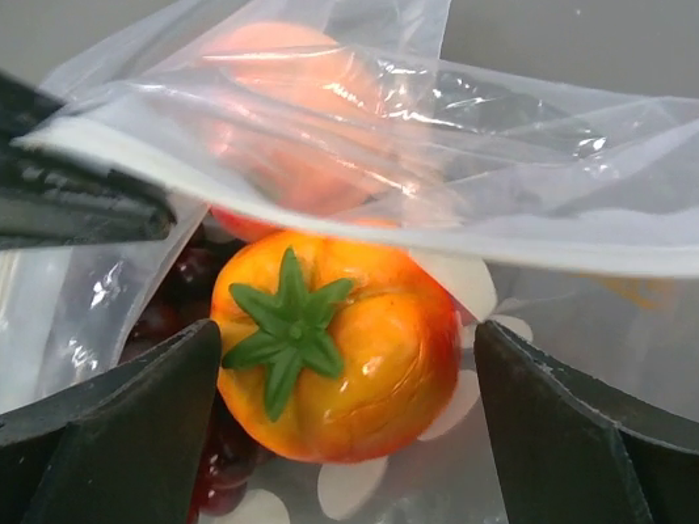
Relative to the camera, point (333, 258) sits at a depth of 146 millimetres.
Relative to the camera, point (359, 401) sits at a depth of 132 millimetres.
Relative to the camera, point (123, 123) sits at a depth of 69 millimetres.
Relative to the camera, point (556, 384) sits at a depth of 95 millimetres.
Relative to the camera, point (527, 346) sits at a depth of 118 millimetres.
